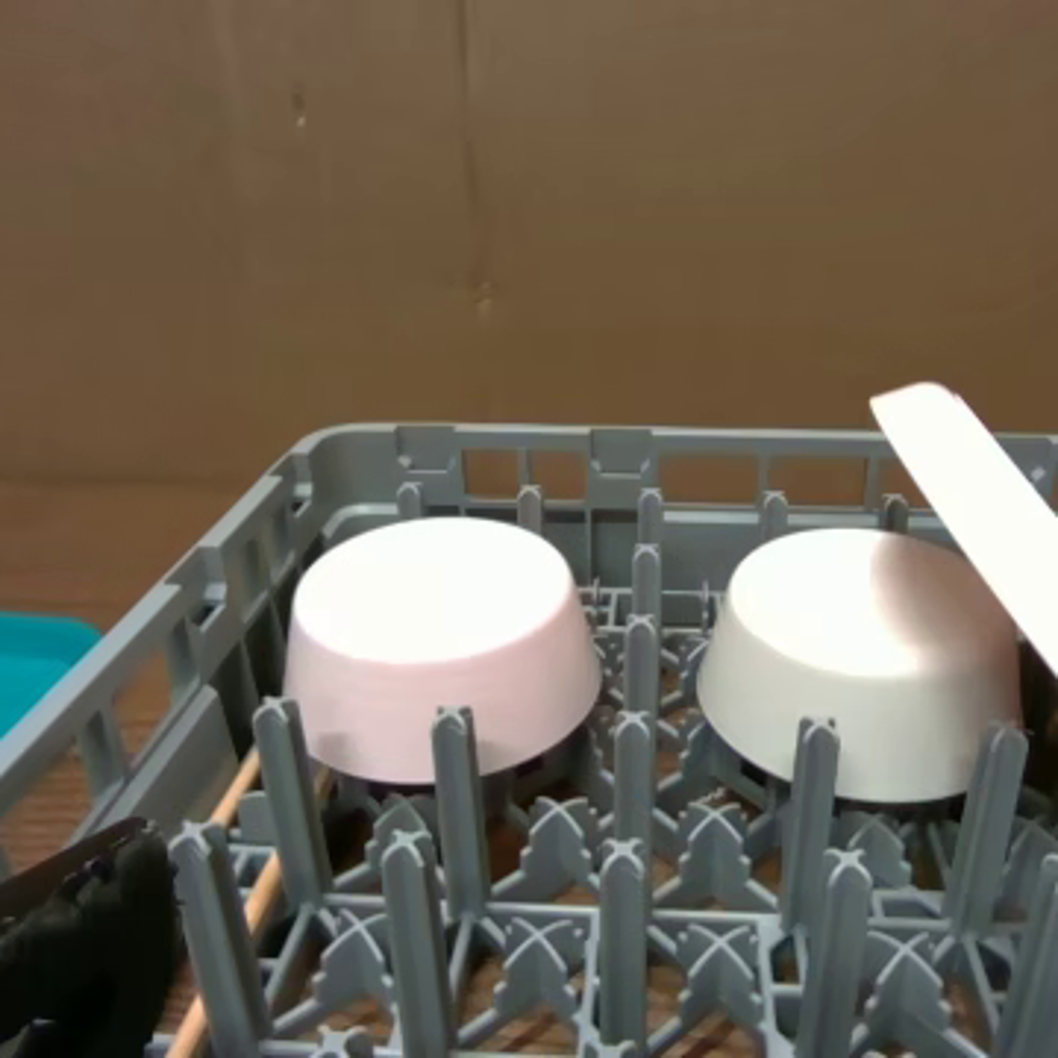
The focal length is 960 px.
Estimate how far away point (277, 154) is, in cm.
57.4
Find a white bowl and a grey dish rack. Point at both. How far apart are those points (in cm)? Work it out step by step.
White bowl: pixel (865, 642), depth ≈ 30.8 cm
Grey dish rack: pixel (709, 897), depth ≈ 32.8 cm
Offset in the image plane ≈ 10.3 cm
Depth offset = 32.8 − 30.8 = 2.0 cm
Total distance = √(offset in the image plane² + depth offset²) = √(10.3² + 2.0²) = 10.5 cm
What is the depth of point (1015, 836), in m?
0.34
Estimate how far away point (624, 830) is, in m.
0.34
